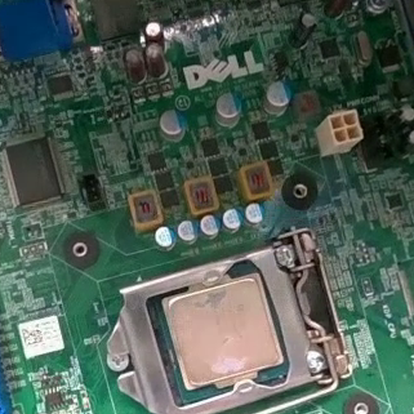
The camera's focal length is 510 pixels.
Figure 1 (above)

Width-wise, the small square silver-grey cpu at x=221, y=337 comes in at 32 mm.
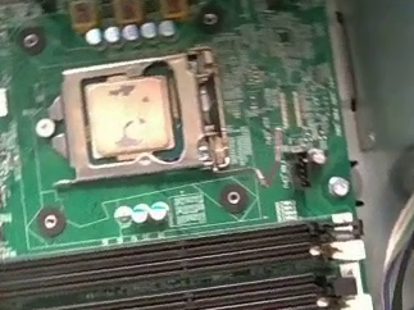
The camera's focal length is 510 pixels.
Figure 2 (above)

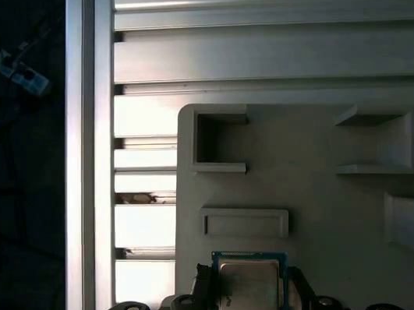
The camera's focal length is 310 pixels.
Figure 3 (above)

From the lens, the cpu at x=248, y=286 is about 148 mm away.
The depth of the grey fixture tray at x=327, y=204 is 207 mm.
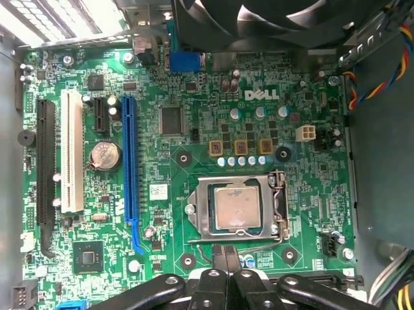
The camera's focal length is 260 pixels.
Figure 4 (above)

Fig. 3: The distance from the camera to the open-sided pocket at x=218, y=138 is 212 mm.
